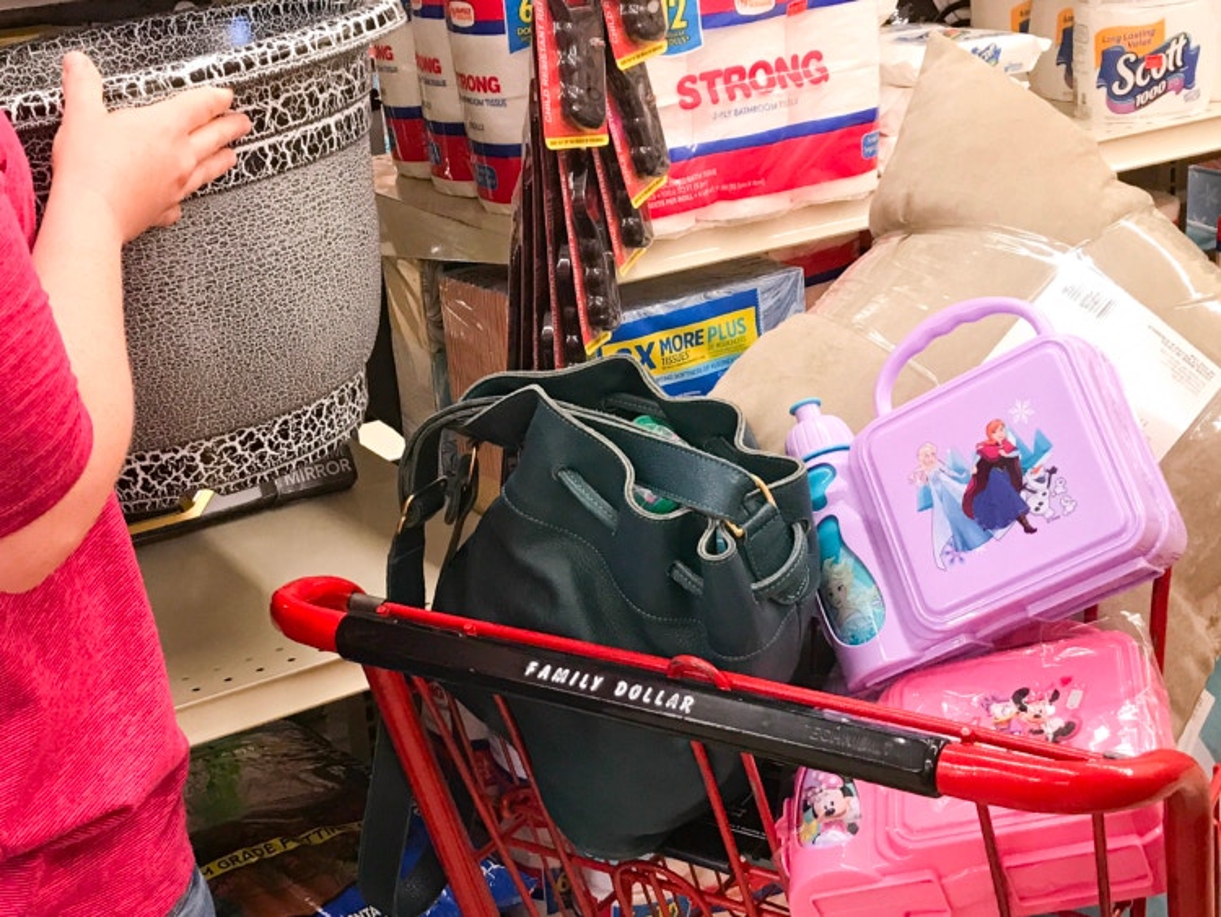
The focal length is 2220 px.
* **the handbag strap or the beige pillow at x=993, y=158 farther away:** beige pillow
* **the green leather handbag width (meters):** 0.29
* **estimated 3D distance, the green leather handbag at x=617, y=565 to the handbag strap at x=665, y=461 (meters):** 0.08
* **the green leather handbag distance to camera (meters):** 1.48
